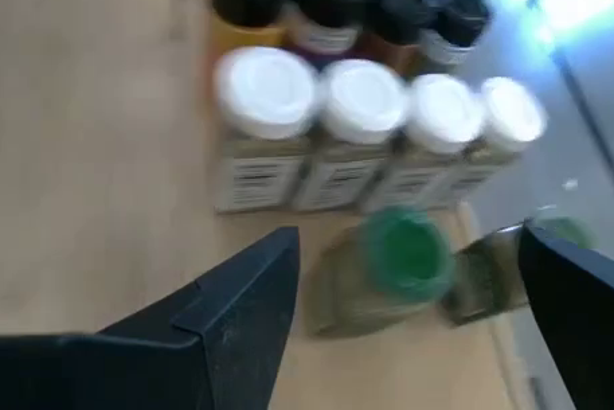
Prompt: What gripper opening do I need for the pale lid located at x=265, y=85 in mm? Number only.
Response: 45

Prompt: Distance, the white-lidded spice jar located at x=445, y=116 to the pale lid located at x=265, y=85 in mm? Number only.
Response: 93

